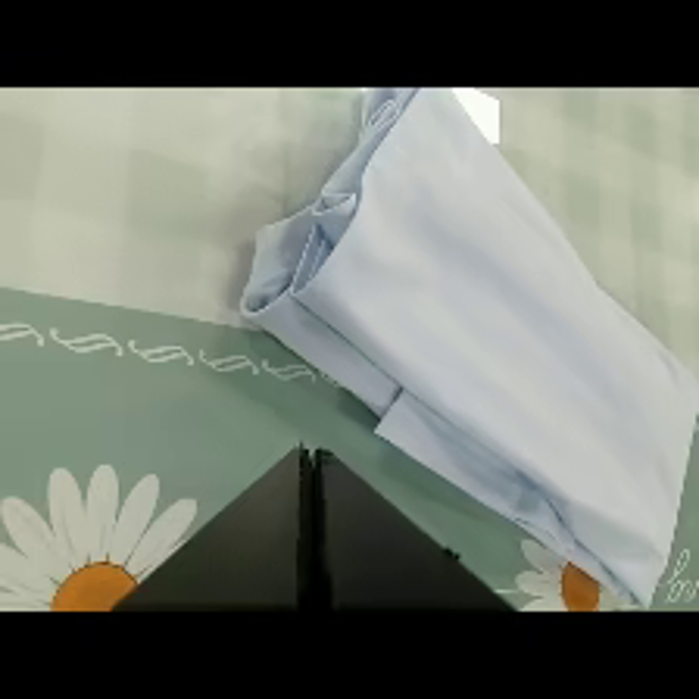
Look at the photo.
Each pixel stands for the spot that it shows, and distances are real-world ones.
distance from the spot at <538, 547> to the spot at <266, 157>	28.8 centimeters.
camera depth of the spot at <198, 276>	36.7 centimeters.
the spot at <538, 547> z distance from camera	46.9 centimeters.
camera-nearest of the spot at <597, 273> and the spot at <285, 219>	The spot at <285, 219>.
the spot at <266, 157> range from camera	39.9 centimeters.
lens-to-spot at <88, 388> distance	33.0 centimeters.
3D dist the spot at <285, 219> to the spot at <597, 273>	26.0 centimeters.
